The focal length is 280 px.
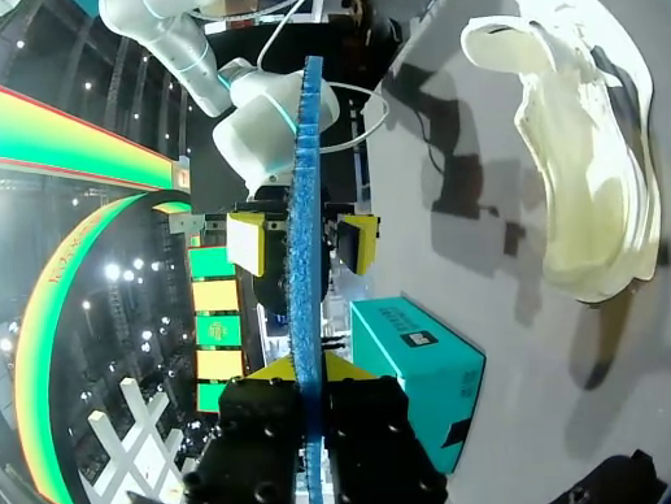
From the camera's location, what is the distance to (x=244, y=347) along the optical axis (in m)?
6.877

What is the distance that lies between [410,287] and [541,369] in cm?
42.1

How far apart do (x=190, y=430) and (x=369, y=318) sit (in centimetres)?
783.1

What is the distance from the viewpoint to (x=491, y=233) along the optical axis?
1.127 feet

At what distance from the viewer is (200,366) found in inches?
255.20

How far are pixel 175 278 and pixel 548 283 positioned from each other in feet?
23.938

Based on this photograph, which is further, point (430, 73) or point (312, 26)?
point (312, 26)

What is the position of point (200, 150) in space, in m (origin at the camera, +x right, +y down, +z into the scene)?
(-1.139, -0.869, 2.019)

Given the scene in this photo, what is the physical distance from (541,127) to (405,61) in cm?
52.0

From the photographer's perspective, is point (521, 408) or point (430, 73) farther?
point (430, 73)

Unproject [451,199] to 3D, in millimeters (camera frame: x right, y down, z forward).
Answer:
(202, -91, 445)

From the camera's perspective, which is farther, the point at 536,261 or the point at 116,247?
the point at 116,247

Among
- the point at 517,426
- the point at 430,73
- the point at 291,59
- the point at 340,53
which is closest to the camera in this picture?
the point at 517,426

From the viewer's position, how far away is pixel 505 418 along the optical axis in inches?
11.18

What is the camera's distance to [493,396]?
32.1 centimetres

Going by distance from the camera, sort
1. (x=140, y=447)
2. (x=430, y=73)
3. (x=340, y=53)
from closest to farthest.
(x=430, y=73), (x=340, y=53), (x=140, y=447)

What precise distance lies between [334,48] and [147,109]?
16.470ft

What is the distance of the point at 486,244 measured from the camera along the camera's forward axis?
358mm

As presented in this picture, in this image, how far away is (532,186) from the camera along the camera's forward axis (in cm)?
25.2

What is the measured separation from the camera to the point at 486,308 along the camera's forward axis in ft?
1.182

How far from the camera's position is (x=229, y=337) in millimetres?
6801

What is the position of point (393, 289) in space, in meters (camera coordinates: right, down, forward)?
(0.168, 0.106, 0.774)

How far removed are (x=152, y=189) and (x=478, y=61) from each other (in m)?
6.201
